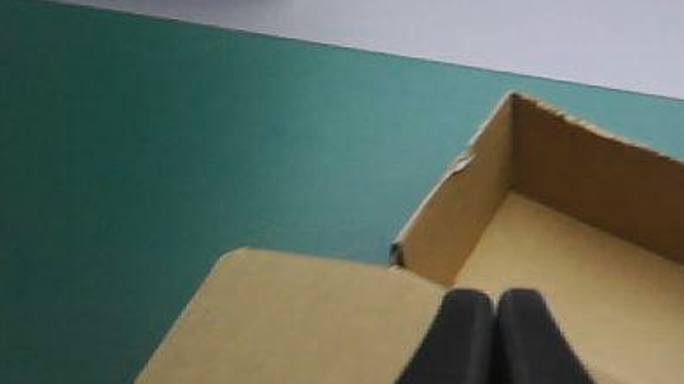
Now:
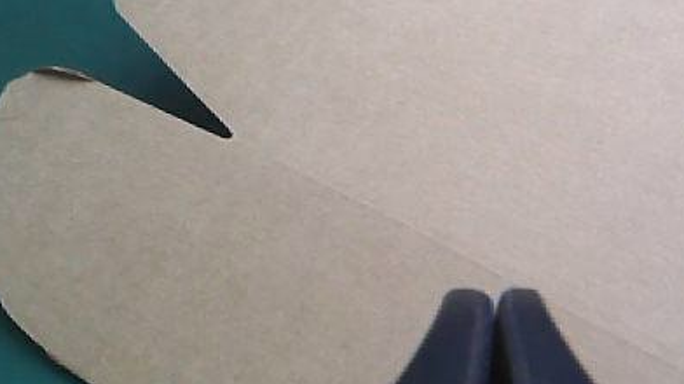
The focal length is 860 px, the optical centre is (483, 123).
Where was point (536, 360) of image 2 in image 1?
on the gripper
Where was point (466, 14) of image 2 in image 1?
out of view
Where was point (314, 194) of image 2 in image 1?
out of view
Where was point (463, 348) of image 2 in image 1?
on the gripper
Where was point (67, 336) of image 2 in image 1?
out of view
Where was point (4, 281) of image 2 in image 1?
out of view
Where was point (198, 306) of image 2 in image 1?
out of view
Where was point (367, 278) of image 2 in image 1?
out of view
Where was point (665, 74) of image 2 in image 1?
out of view
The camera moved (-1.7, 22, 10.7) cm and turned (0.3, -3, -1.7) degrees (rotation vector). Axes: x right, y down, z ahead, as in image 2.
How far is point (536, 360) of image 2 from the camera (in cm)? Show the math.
Match in image 1: it moves with the camera, so can't triangulate
Depth by eye: about 9.7 cm
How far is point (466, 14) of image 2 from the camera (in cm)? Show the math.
Match in image 1: out of view, so can't triangulate
Depth by eye: about 37.9 cm
